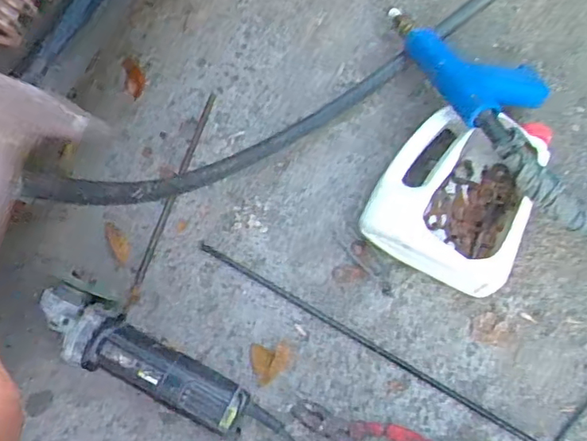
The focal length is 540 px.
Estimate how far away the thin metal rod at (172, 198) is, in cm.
73.1
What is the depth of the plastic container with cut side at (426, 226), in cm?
67.6
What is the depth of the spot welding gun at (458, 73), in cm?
76.3
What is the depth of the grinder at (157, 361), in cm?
62.0
